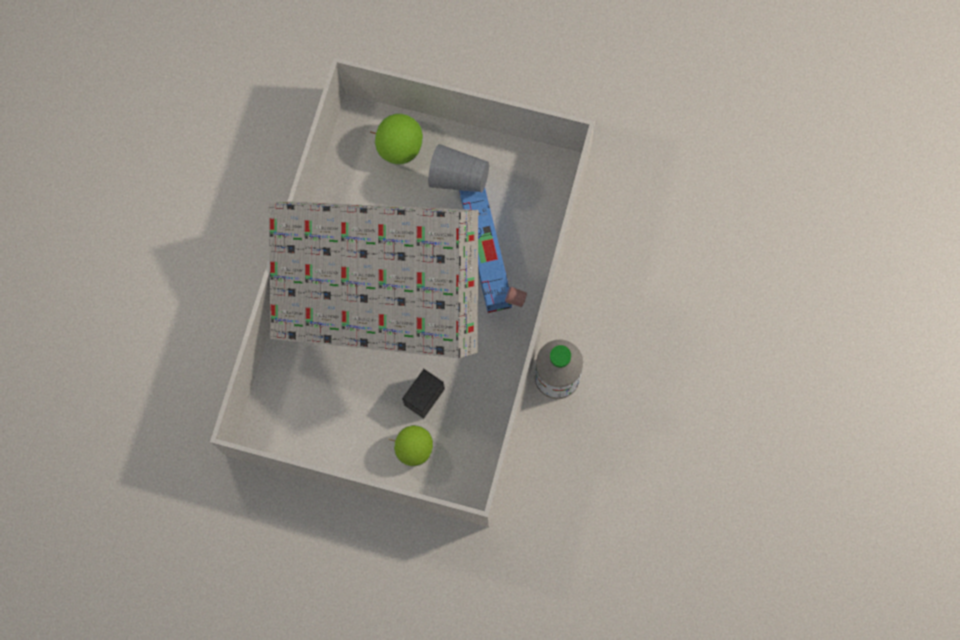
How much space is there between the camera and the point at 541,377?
6.782 feet

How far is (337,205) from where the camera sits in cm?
203.4

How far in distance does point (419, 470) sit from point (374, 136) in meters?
0.53

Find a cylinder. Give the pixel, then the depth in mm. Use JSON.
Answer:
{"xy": [516, 297], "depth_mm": 2122}

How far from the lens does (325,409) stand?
7.065ft

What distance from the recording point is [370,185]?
2242 mm

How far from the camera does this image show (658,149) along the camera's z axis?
2253 mm

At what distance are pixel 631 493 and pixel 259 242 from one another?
0.68 metres

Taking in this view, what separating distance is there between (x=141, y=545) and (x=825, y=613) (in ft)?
3.23

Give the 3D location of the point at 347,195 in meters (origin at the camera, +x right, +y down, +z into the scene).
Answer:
(-0.203, -0.191, 2.239)

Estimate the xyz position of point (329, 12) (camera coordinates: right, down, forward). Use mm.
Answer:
(-240, -489, 2321)

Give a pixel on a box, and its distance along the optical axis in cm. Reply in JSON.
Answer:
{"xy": [488, 253], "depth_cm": 216.2}

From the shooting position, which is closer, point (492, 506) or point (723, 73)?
point (492, 506)

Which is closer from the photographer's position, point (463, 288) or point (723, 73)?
point (463, 288)

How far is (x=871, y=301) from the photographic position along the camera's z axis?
218.5 centimetres

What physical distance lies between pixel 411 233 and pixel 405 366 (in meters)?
0.28

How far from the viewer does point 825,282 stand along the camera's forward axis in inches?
86.37

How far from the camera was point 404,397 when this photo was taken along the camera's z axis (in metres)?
2.10

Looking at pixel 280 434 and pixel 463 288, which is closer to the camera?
pixel 463 288
